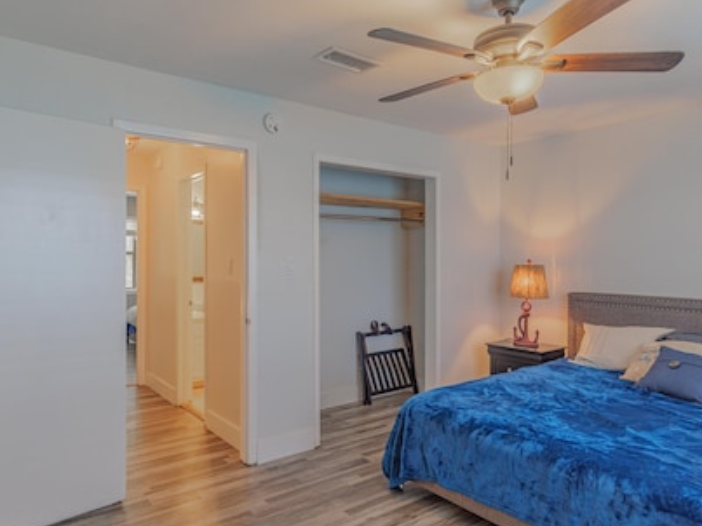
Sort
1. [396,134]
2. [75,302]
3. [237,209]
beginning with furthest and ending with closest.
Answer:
[396,134]
[237,209]
[75,302]

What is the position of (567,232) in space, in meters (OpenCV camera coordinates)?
(1.94, -0.27, 4.56)

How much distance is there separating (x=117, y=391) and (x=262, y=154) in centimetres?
177

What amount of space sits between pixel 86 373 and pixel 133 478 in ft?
2.96

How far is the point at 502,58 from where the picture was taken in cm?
216

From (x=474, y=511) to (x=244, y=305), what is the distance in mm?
1909

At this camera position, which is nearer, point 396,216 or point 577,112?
point 577,112

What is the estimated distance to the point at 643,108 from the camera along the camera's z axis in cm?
379

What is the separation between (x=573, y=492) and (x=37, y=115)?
3.16m

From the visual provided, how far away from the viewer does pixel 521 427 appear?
101 inches

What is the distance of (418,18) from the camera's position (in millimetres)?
2377

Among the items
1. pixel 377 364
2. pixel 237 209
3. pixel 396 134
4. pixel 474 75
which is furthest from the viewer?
pixel 377 364

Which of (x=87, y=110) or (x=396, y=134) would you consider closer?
(x=87, y=110)

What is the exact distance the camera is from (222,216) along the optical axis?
12.7 ft

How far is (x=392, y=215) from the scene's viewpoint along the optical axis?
17.1ft

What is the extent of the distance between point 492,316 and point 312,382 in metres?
2.18

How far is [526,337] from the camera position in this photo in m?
4.60

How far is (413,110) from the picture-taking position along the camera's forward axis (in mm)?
3846

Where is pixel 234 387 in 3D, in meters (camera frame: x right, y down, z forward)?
(-0.86, 0.92, 3.74)

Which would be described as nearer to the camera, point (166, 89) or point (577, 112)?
point (166, 89)

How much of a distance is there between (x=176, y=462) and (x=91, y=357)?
3.71 ft

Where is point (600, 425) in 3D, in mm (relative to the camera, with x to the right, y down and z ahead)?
(1271, 831, 2585)

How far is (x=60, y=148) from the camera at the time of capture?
2687mm
